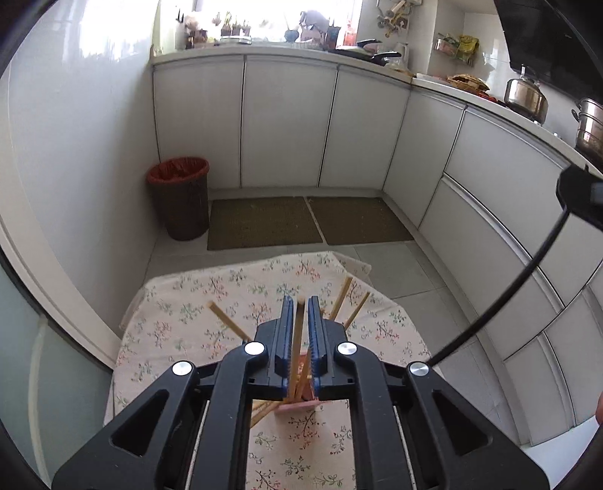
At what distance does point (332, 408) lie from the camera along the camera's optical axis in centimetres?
31.4

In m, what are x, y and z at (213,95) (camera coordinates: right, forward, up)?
(-0.369, 0.775, 0.633)

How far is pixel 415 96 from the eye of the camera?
0.876 m

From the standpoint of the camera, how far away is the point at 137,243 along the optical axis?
27.82 inches

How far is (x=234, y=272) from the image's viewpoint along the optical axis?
48.6 centimetres

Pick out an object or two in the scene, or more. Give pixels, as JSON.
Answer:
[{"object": "pink holder", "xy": [301, 406]}, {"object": "wooden chopstick", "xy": [297, 339]}]

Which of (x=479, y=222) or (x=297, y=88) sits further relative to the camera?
(x=297, y=88)

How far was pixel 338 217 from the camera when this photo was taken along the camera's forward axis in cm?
118.3

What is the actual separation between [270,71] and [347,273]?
857mm

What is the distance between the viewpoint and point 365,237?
42.96 inches

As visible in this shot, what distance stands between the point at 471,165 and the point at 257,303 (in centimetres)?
87.7

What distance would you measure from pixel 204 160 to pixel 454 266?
1138 mm

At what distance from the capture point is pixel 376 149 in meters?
1.124

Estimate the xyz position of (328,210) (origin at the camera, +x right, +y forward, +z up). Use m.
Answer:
(0.144, 1.226, 0.194)

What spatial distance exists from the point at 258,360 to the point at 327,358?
0.025 metres

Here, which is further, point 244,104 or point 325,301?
point 244,104

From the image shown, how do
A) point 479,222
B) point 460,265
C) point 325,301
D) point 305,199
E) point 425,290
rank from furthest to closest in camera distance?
point 305,199 → point 425,290 → point 460,265 → point 479,222 → point 325,301

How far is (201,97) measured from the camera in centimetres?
76.4
